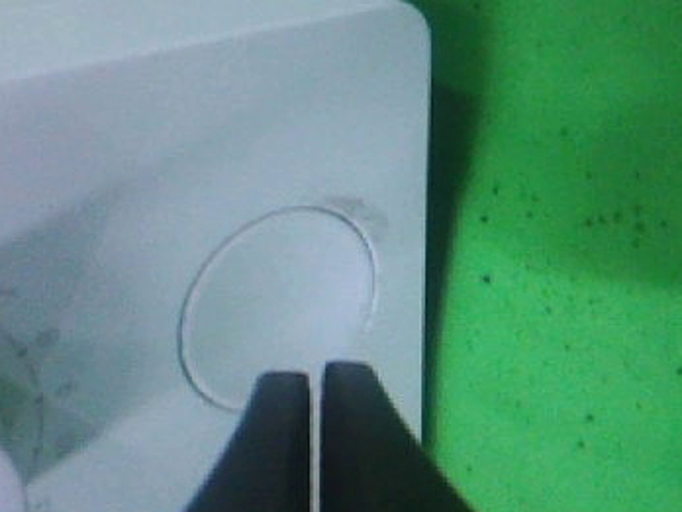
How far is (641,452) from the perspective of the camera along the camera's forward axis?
0.491 feet

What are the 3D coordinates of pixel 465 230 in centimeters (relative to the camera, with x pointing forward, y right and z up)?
(17.1, 2.1, 0.4)

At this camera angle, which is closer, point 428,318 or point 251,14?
point 251,14

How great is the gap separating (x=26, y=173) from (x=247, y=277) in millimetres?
38

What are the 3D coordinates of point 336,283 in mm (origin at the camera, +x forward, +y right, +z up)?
(155, -1, -4)

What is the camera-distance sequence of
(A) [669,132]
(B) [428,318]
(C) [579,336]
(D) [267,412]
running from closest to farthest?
(D) [267,412], (A) [669,132], (C) [579,336], (B) [428,318]

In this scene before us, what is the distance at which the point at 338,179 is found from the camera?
0.147 metres

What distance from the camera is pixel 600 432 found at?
0.157 meters

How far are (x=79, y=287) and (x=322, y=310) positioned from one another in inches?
1.60

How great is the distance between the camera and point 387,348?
0.168 metres

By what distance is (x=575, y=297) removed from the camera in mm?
154

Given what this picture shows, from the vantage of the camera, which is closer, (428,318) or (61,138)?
(61,138)

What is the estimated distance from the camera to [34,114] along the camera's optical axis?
120 millimetres

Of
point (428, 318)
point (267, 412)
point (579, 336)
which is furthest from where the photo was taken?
point (428, 318)

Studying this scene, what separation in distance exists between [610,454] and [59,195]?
0.300ft

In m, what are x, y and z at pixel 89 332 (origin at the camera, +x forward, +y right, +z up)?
(0.136, -0.035, -0.011)

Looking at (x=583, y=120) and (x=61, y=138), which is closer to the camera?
(x=61, y=138)

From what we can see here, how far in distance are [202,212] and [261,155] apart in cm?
1.2

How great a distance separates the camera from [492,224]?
16.4 centimetres

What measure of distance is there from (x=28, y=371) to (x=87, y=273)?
0.62 inches

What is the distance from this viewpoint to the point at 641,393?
5.82 inches

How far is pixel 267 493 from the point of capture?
0.088 m
